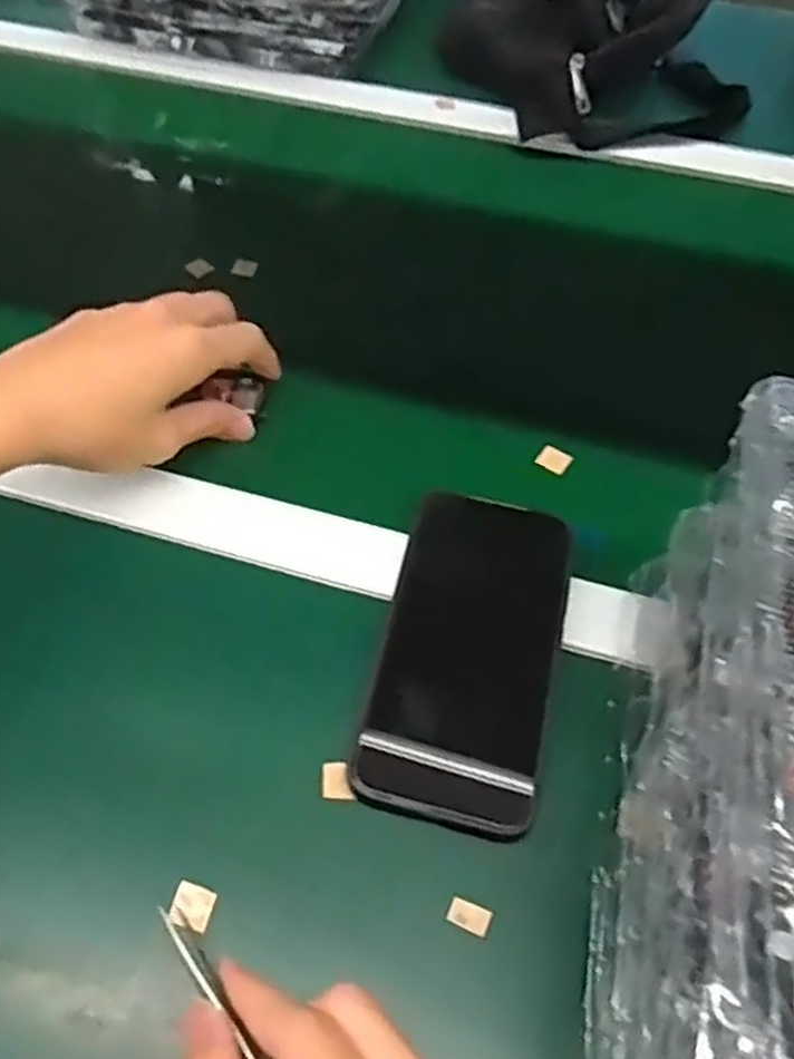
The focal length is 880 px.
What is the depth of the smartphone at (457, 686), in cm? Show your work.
Opposite edges: (516, 506), (433, 820)
True size parallel to the image plane ~ 14.8 cm
Apparent size = sqrt((516 - 433)**2 + (820 - 506)**2) = 325 px
Distance from the camera = focal length * true size / apparent size = 880 * 14.8 / 325 = 40.1 cm
